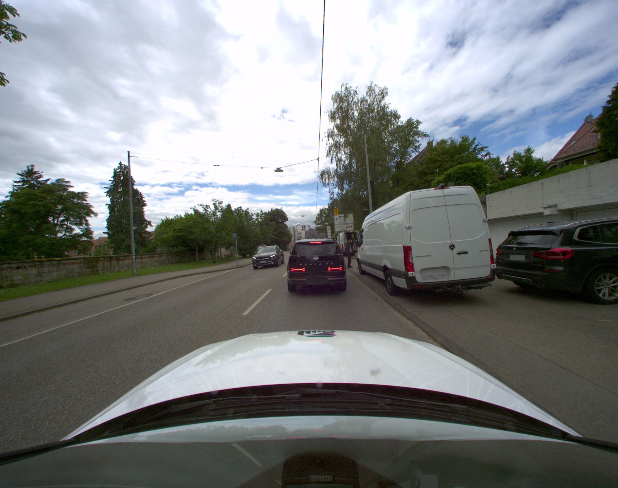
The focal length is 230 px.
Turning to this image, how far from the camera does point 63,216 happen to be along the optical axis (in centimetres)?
4226

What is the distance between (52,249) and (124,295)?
4390 centimetres

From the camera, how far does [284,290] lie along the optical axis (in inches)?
291

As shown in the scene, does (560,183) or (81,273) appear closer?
(560,183)

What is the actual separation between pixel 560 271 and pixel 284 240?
6020 centimetres

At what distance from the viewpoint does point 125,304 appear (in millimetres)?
7639

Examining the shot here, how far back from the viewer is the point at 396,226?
5.65 metres

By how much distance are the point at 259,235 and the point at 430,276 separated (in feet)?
108

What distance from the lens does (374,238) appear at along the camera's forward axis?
772cm

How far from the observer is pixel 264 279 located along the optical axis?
1021cm

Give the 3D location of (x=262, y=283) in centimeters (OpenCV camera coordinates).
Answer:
(-199, 159, 904)

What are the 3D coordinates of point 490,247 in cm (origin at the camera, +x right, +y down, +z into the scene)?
(391, 10, 510)

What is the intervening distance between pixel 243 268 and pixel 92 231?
45980 mm

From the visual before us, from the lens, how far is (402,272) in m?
5.40

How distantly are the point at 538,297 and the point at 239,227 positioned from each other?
3152 cm

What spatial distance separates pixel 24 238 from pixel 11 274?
112ft

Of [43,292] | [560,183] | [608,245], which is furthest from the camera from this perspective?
[43,292]

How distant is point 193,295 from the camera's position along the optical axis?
7987mm

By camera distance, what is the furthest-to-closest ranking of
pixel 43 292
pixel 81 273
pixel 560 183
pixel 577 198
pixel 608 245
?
pixel 81 273, pixel 43 292, pixel 560 183, pixel 577 198, pixel 608 245

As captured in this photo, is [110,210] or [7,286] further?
[110,210]

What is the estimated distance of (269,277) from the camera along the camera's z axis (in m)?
10.7

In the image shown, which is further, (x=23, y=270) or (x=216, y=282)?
(x=23, y=270)

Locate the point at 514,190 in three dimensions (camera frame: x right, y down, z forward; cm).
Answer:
(925, -238, 1064)
